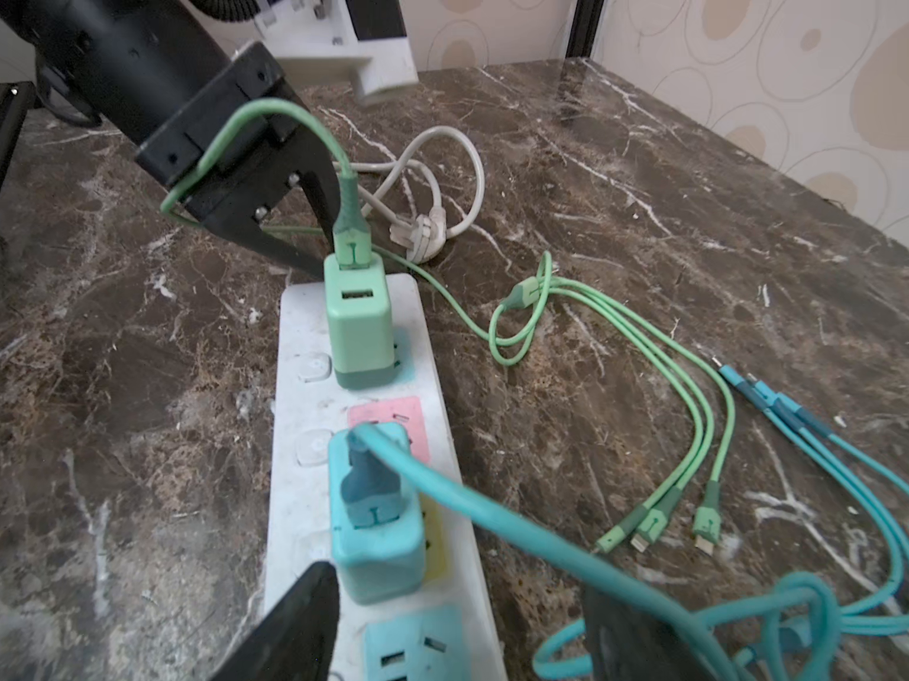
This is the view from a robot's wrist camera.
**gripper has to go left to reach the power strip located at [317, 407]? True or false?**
true

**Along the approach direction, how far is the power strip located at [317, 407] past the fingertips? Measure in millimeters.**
~91 millimeters

